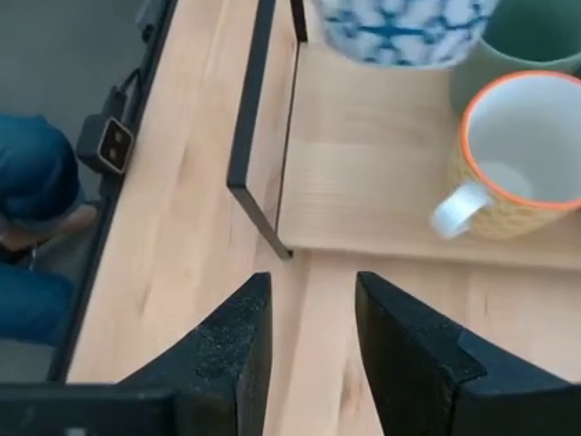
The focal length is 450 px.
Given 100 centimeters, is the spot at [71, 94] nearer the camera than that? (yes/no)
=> No.
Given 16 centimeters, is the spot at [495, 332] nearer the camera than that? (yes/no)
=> No.
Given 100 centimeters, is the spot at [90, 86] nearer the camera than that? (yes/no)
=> No.
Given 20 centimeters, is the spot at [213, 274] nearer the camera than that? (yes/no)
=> No.
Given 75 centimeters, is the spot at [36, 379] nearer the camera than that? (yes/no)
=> No.
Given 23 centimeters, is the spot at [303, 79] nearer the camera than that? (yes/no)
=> No.
